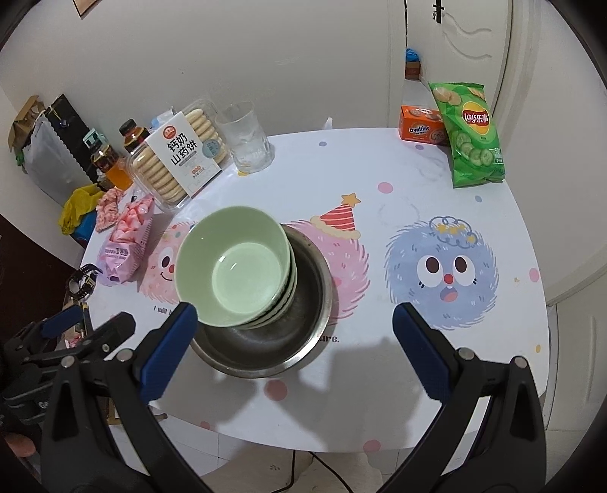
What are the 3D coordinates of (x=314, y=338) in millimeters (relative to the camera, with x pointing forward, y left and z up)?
(213, -21, -98)

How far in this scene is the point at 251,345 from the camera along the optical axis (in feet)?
0.881

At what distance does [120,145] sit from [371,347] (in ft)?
5.464

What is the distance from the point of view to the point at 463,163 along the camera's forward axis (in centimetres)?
29.3

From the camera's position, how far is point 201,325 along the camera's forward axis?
0.264 meters

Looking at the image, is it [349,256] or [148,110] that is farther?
[148,110]

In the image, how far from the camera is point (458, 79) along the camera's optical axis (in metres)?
1.008

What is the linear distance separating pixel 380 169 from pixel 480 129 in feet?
0.680

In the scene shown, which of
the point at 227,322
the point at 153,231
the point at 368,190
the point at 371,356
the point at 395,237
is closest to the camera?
the point at 227,322

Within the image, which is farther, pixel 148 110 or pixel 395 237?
pixel 148 110

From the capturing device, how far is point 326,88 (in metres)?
0.855

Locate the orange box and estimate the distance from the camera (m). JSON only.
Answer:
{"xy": [419, 127], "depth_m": 0.355}

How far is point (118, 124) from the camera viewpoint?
0.977 m

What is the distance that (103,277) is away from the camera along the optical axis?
0.385 metres

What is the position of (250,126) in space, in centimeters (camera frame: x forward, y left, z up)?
(35.0, 7.2, 18.5)

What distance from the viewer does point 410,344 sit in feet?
0.284

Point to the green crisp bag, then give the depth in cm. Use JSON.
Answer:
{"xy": [470, 133], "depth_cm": 26.8}

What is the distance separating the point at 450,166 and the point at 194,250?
433 mm

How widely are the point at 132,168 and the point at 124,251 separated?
0.150 m
